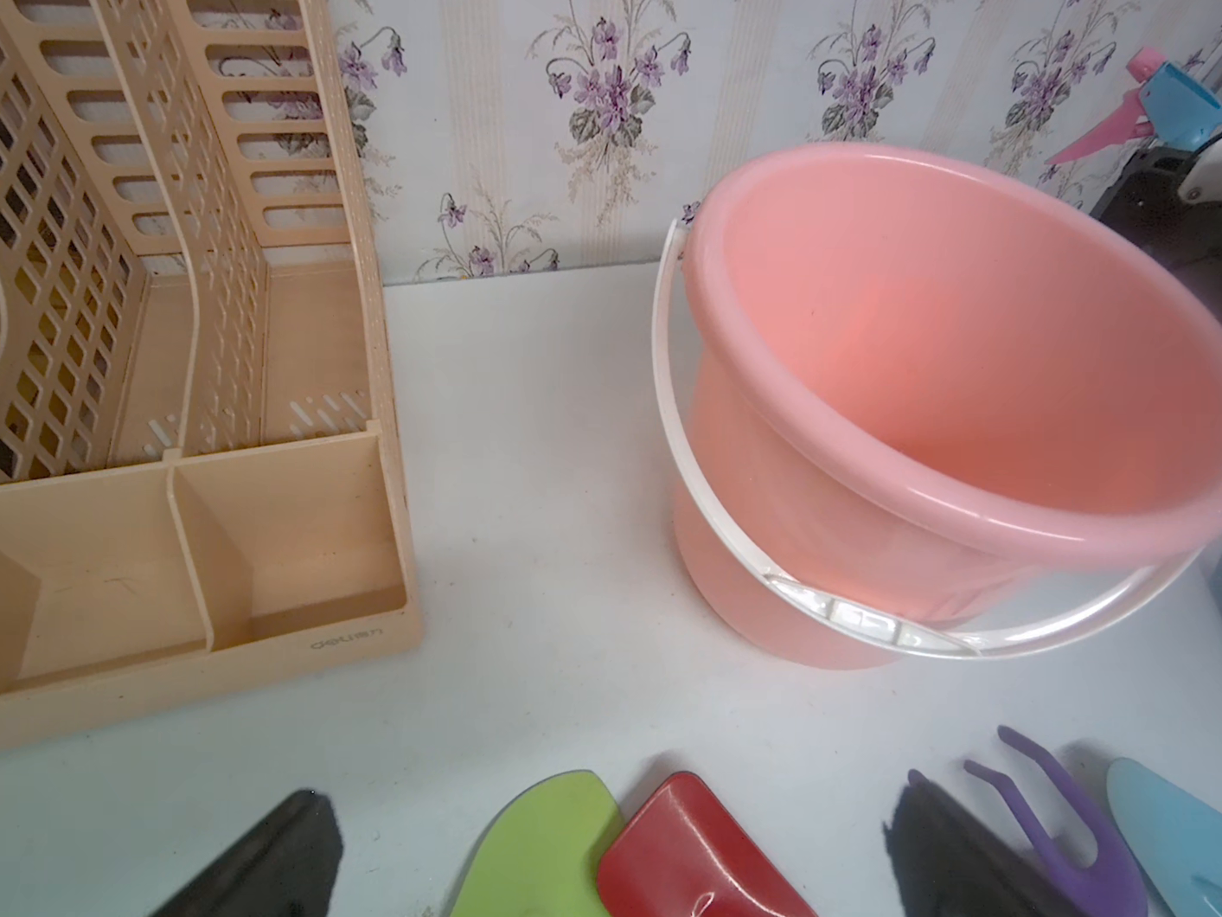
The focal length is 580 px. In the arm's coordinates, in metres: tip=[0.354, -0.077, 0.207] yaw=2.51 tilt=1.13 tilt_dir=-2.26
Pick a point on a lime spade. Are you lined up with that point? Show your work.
Lime spade: pixel (526, 877)
Where the gripper would land if it went straight down: (565, 906)
Offset right in the image ≈ -0.017 m
Offset up in the image ≈ 0.010 m
Image right, in the arm's axes = (cos(yaw), sin(yaw)) = (cos(2.51), sin(2.51)) = (-0.807, 0.590)
Image up, in the arm's axes = (-sin(yaw), cos(yaw)) = (-0.590, -0.807)
Move = offset right × image right + offset up × image up = -0.017 × (-0.807, 0.590) + 0.010 × (-0.590, -0.807) = (0.008, -0.018) m
Goal = tip + move = (0.354, -0.077) + (0.008, -0.018) = (0.362, -0.095) m
Length of the move = √(0.008² + (-0.018)²) = 0.01970 m
Lined up (within 0.02 m)? 0.01970 < 0.02, so yes
